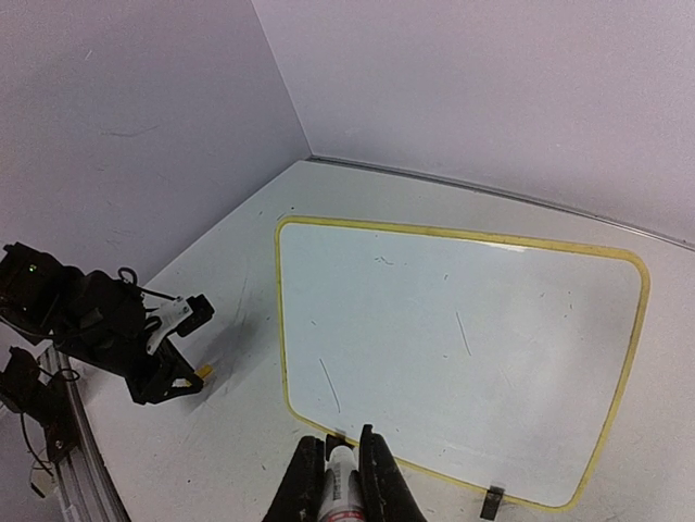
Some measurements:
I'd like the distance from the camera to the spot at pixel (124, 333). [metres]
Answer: About 0.314 metres.
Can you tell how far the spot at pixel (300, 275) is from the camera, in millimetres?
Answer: It's roughly 325 millimetres from the lens.
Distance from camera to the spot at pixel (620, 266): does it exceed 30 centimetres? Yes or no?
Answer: no
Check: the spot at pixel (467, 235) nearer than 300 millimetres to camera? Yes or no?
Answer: yes
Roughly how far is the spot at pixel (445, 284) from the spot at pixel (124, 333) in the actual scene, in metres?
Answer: My estimate is 0.292 metres.
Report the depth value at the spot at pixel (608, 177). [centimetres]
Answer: About 44.0 centimetres from the camera.
